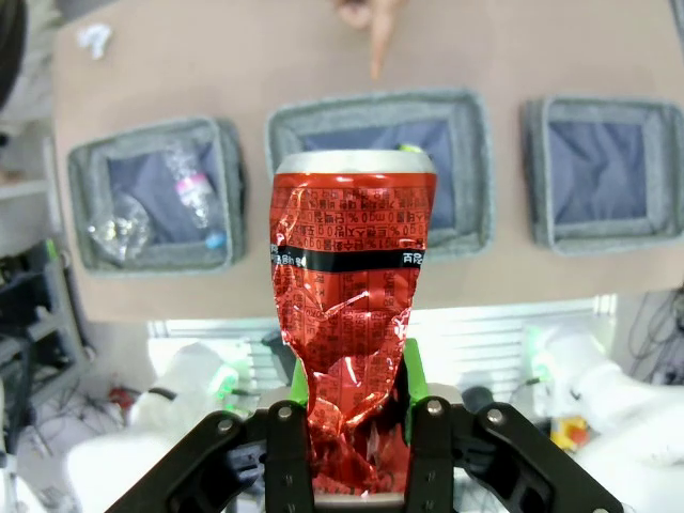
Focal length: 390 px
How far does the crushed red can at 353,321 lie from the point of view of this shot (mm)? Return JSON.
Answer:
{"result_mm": 106}
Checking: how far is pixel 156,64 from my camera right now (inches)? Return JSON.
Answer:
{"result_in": 21.1}
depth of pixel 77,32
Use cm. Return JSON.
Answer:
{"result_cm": 52.4}
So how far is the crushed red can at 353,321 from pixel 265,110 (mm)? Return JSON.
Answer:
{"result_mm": 519}
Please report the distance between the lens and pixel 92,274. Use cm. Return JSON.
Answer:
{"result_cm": 55.9}
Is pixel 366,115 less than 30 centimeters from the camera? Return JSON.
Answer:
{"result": false}
